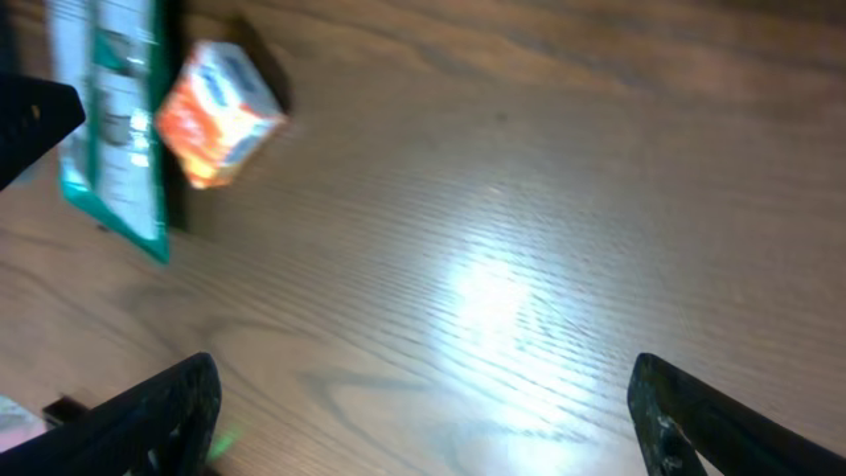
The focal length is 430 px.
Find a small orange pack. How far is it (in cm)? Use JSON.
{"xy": [218, 117], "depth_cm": 23.4}
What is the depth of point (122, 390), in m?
0.43
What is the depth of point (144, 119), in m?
0.26
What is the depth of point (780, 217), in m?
0.17
